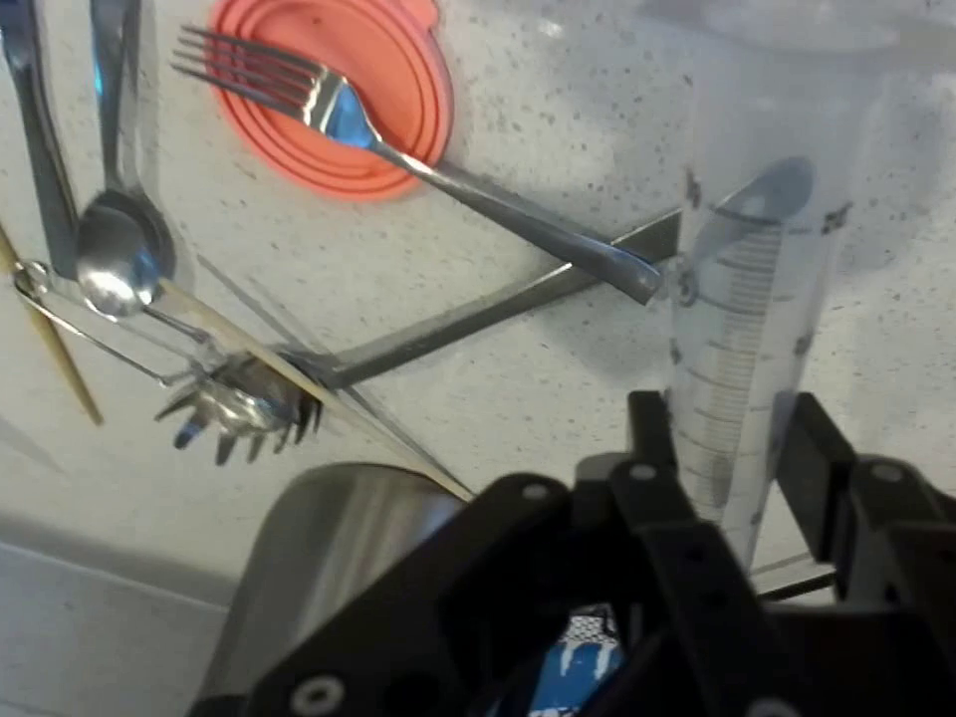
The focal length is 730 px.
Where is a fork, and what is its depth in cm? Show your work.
Position in the image: (283, 81)
Edges: (183, 34), (659, 272)
Span in pixels = √((659 − 183)² + (272 − 34)²) = 532 px
Actual span ≈ 20.7 cm
Distance = focal length × actual span ÷ span in pixels = 730 × 20.7 ÷ 532 = 28.4 cm
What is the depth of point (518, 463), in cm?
43.3
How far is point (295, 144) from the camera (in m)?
0.295
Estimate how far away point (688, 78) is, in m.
0.266
